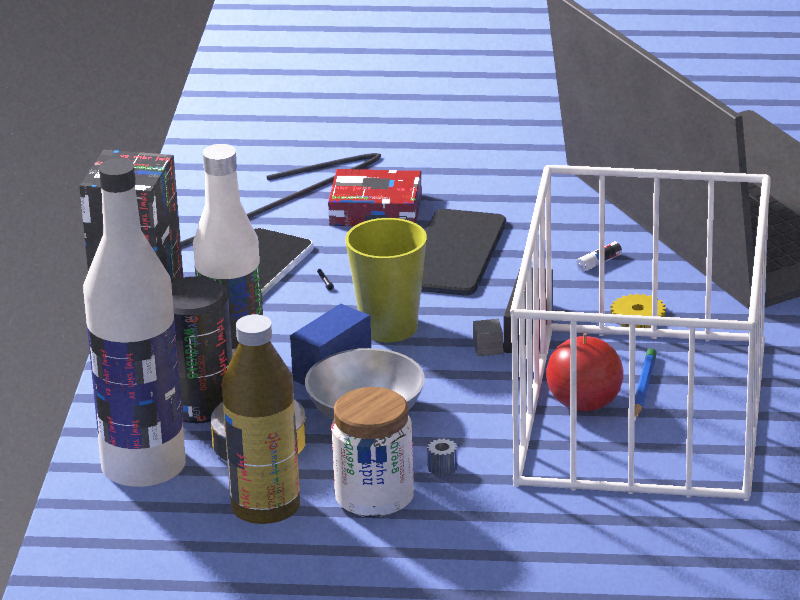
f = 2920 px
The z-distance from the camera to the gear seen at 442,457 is 2.58 m.
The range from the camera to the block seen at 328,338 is 2.70 m.
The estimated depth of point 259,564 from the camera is 2.48 m.
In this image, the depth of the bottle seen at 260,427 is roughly 2.48 m.
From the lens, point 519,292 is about 2.50 m away.
